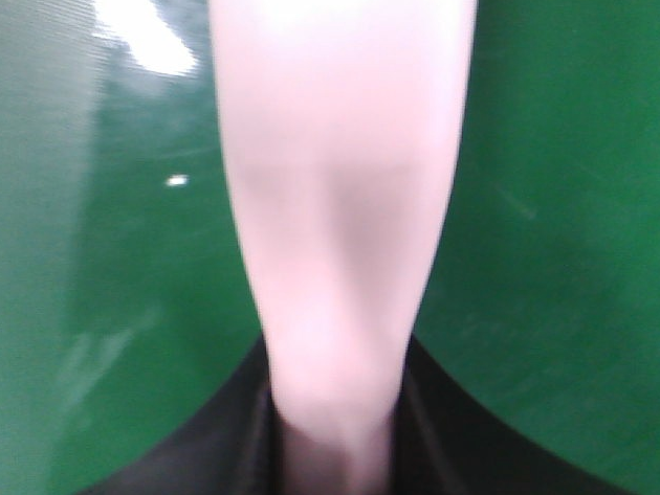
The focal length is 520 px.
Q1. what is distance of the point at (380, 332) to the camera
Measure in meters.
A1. 0.110 meters

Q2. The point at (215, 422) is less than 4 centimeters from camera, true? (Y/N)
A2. N

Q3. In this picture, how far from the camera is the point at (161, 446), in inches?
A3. 2.8 inches

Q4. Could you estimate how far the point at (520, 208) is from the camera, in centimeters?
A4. 17.4 centimeters

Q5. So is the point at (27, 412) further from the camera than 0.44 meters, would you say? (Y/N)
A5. N

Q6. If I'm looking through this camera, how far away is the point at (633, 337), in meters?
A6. 0.192 meters

